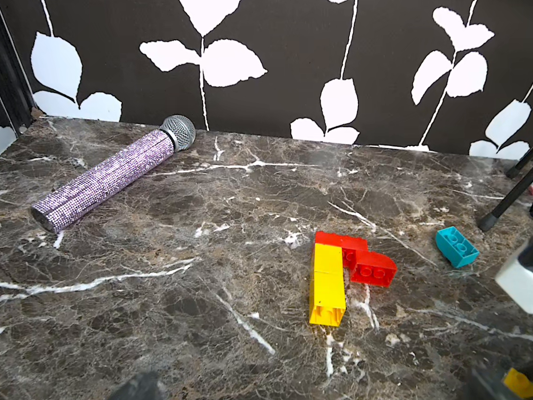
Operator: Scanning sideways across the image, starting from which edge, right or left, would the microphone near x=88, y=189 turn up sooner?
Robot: Left.
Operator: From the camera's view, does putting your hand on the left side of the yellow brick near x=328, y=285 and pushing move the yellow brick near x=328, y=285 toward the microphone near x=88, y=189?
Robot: No.
